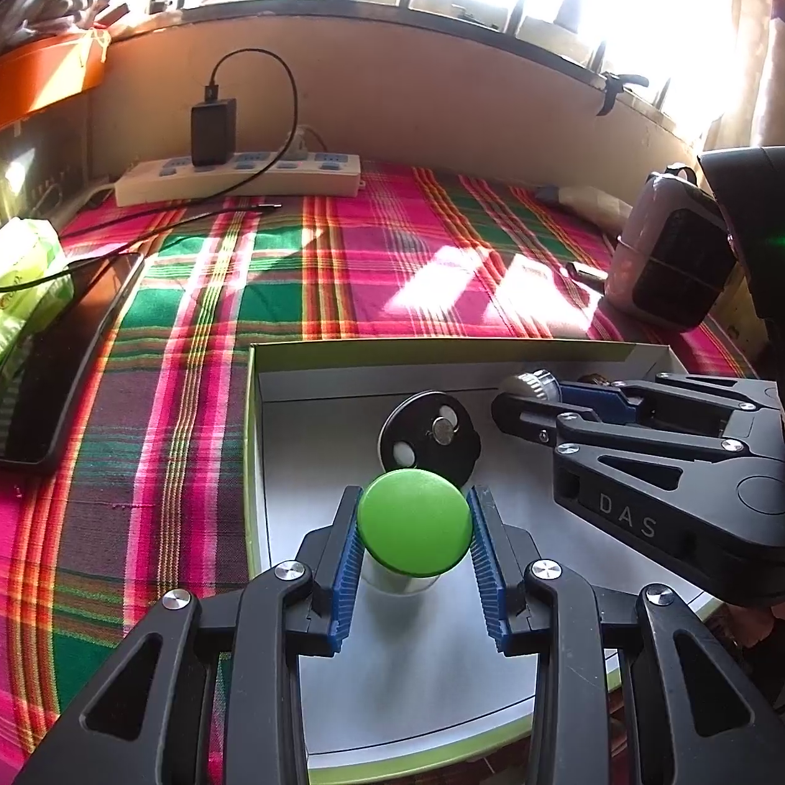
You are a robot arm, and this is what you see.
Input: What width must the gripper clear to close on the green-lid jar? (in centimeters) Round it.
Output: approximately 3 centimeters
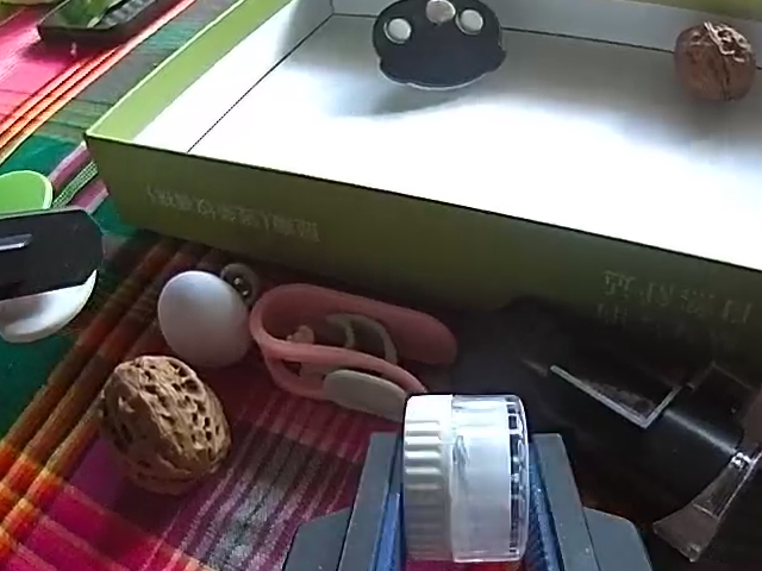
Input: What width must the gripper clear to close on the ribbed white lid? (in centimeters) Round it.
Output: approximately 2 centimeters
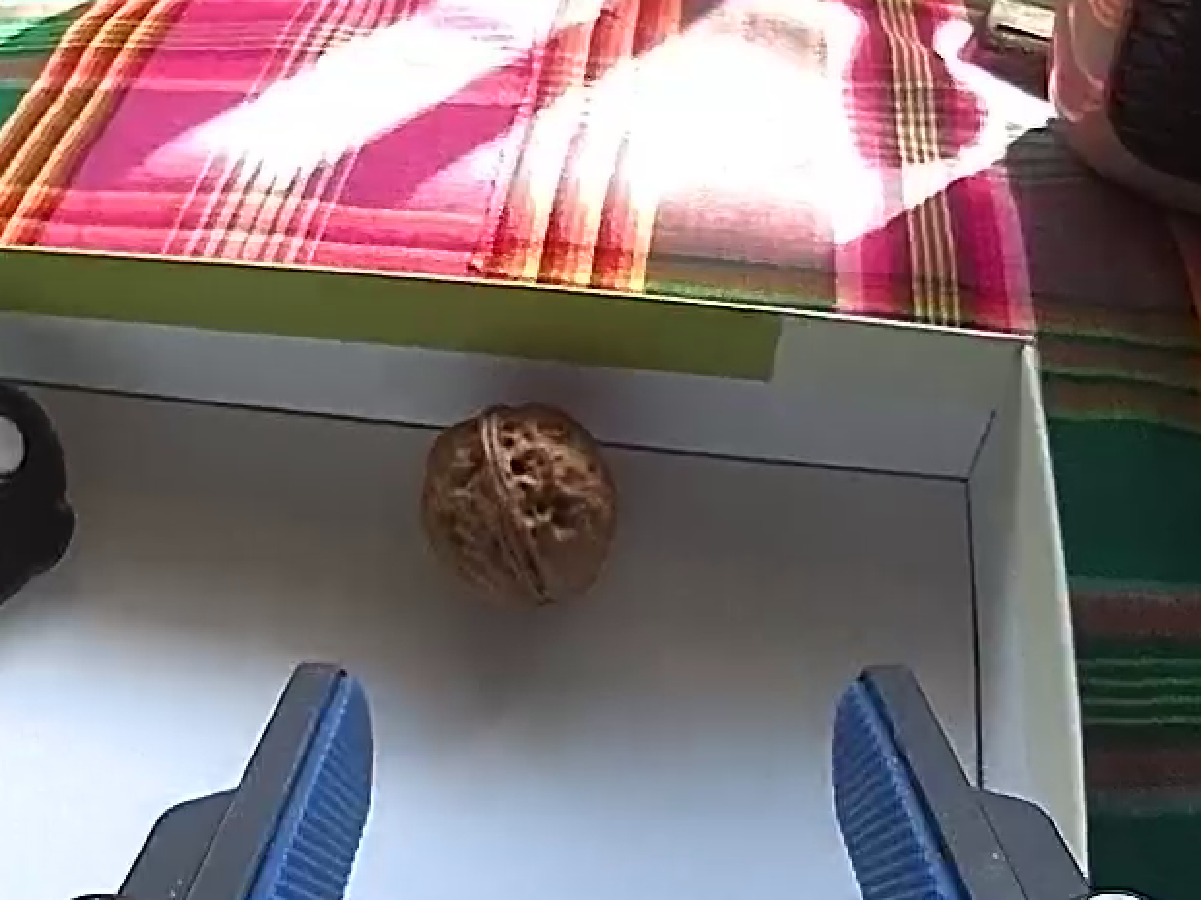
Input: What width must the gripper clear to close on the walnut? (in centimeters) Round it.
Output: approximately 3 centimeters
